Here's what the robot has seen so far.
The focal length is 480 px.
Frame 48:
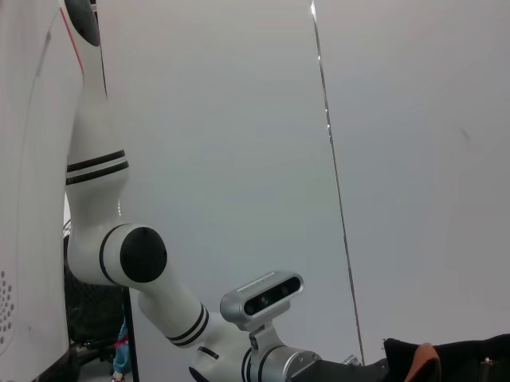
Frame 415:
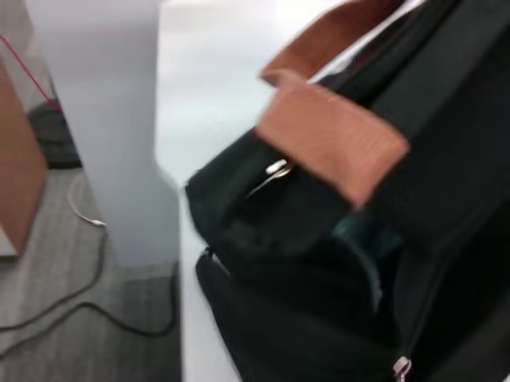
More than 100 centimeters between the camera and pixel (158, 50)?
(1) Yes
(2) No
(2) No

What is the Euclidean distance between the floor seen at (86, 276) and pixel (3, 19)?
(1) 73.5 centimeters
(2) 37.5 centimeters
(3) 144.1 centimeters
(3) 144.1 centimeters

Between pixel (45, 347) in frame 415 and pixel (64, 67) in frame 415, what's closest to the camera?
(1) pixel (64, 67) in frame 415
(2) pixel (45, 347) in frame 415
(1) pixel (64, 67) in frame 415

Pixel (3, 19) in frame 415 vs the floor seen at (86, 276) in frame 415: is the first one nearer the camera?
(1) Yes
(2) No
(2) No

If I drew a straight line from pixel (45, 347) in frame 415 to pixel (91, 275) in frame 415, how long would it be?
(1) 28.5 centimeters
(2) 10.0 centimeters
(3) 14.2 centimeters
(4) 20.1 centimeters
(4) 20.1 centimeters

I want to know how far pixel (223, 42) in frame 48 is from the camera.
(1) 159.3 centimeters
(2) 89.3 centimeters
(2) 89.3 centimeters

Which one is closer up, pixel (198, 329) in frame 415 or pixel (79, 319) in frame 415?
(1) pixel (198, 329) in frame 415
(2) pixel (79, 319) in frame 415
(1) pixel (198, 329) in frame 415

